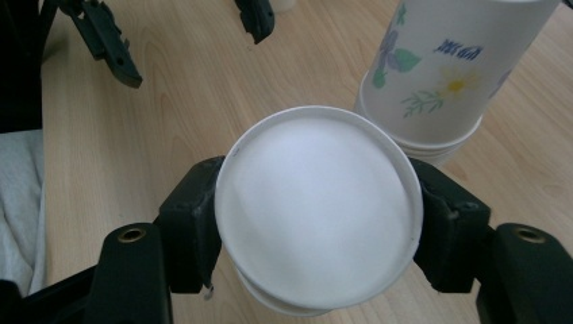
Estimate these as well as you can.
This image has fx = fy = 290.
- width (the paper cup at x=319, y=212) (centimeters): 5.3
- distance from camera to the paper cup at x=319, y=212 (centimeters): 8.0
